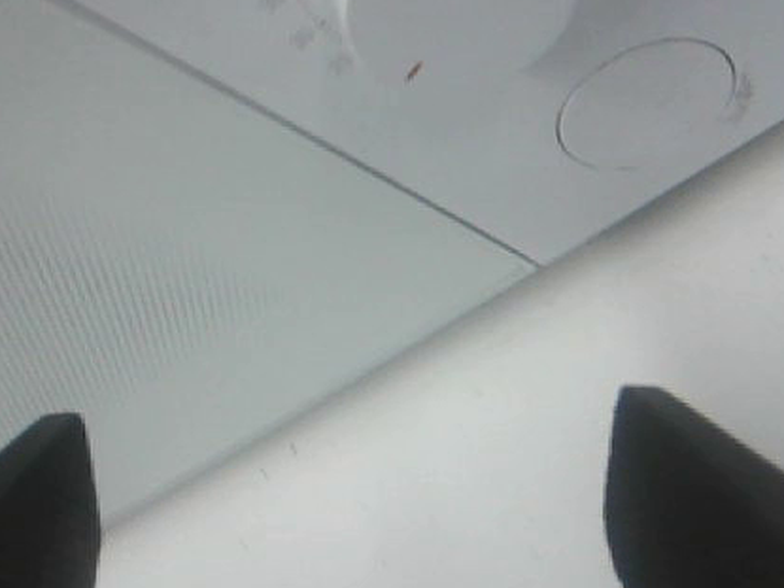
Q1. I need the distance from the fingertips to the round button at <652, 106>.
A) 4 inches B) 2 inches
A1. A

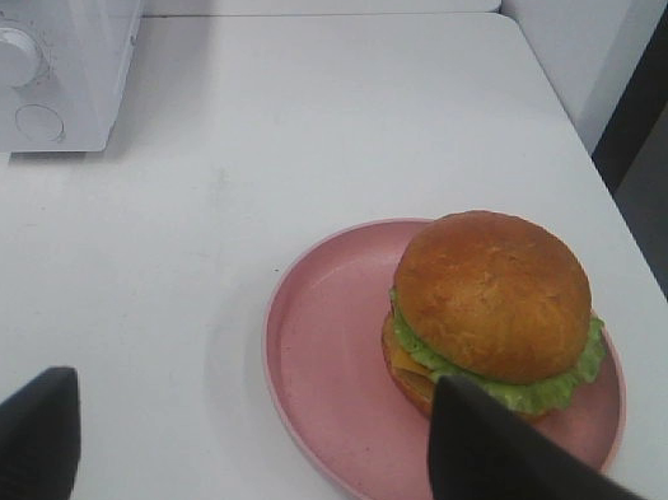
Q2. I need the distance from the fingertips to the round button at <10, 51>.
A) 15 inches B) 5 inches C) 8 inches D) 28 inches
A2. A

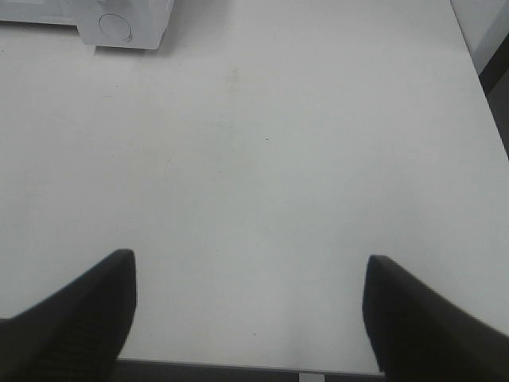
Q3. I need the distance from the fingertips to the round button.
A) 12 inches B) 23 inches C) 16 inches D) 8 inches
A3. C

